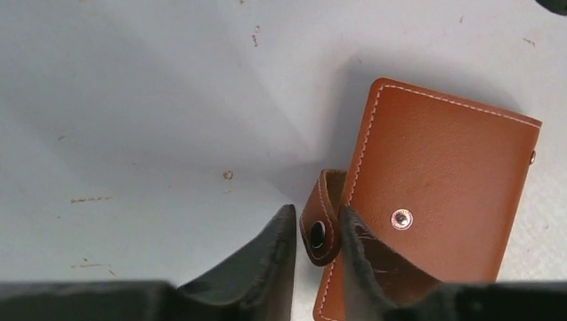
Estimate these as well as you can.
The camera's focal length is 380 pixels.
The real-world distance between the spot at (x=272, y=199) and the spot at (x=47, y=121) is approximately 10 cm.
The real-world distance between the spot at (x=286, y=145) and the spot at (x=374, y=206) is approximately 5 cm.
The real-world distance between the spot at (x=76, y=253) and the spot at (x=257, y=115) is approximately 10 cm.
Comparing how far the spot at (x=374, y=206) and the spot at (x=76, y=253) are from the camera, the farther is the spot at (x=76, y=253).
